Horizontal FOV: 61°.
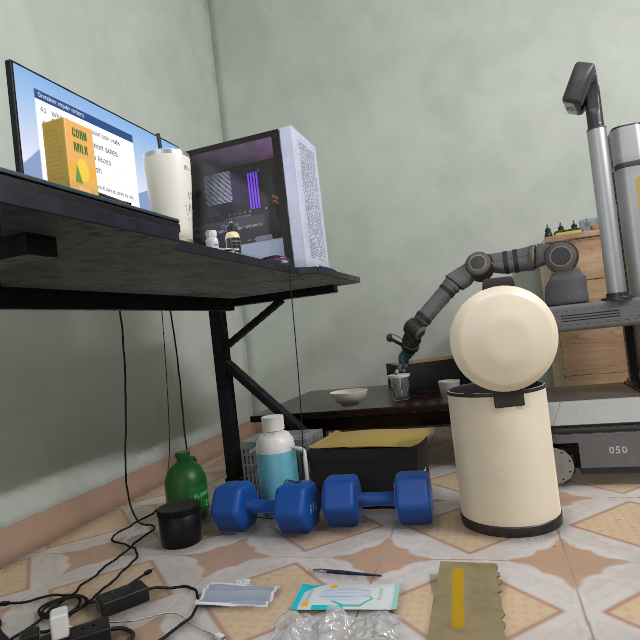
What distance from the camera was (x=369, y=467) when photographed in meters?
1.596

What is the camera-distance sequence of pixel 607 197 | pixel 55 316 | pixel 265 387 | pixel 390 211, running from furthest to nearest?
1. pixel 265 387
2. pixel 390 211
3. pixel 55 316
4. pixel 607 197

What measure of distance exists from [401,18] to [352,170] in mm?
791

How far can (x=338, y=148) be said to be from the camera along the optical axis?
9.337ft

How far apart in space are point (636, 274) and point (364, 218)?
144.7 cm

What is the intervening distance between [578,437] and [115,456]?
1.546m

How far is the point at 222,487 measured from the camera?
5.047ft

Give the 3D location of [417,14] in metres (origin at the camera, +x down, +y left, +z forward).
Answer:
(-1.539, -0.491, 2.707)

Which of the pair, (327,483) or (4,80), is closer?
(327,483)

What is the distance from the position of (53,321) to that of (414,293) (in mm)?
1674

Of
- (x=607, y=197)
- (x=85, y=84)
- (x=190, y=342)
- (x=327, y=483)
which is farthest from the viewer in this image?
(x=190, y=342)

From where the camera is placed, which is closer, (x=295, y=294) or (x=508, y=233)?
(x=295, y=294)

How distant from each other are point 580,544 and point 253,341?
2085 mm

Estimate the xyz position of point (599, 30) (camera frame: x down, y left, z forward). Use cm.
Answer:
(-132.1, -127.5, 245.2)

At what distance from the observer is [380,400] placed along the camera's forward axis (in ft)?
6.818

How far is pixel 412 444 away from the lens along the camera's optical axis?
1.554 m

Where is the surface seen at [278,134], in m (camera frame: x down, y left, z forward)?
(-0.546, 0.122, 1.583)

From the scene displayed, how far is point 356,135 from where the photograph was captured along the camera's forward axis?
9.233 ft

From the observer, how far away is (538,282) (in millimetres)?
2547

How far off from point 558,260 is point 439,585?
1116mm

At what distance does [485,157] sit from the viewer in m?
2.615

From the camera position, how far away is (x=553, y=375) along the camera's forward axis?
2.506 metres
